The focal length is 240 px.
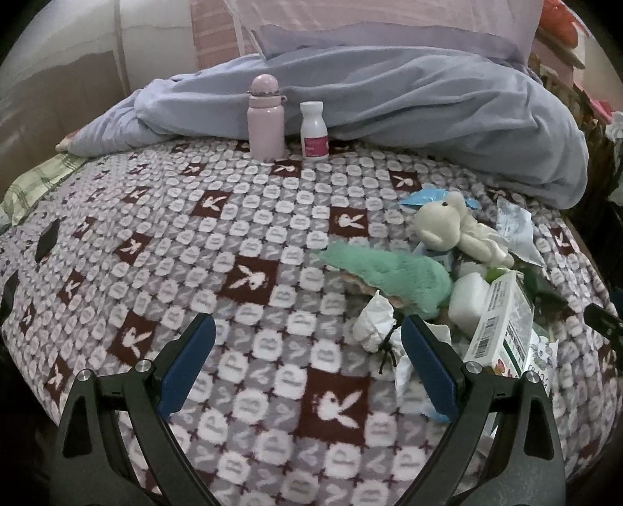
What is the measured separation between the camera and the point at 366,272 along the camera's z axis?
0.191 meters

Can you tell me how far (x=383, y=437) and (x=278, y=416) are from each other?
0.079 metres

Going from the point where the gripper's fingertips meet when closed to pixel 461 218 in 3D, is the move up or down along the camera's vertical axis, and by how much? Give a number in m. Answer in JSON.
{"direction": "up", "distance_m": 0.067}

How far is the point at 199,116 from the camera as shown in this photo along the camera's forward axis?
0.451 metres

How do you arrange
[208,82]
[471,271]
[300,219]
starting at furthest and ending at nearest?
[208,82]
[300,219]
[471,271]

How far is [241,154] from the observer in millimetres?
441

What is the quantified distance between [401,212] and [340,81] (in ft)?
0.859

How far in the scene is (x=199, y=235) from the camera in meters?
0.285

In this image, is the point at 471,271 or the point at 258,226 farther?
the point at 258,226

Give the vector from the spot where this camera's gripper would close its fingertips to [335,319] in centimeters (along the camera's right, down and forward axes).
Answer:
(2.4, 2.3, 7.6)

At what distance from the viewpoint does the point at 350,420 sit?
0.468 ft

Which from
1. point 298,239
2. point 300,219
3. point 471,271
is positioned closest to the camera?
point 471,271

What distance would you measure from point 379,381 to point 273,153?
39.8cm

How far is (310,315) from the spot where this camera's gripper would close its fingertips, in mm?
83

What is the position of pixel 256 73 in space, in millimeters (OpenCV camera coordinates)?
(-101, -357, 368)

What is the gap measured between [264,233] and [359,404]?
213 millimetres

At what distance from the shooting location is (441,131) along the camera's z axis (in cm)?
30.2

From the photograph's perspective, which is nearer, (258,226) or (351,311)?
(351,311)

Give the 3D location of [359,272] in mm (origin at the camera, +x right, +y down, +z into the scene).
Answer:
(42, 14, 192)

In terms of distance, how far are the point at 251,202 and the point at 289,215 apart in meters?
0.062

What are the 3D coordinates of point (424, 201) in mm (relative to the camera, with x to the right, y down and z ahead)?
(130, -60, 242)

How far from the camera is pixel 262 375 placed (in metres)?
0.169

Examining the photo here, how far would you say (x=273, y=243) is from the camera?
0.909ft

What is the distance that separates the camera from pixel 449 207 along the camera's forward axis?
0.181 metres

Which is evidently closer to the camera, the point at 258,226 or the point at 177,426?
the point at 177,426

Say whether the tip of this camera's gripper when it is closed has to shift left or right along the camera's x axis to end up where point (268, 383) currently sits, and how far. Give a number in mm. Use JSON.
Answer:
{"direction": "left", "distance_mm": 30}

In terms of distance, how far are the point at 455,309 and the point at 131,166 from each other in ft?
2.398
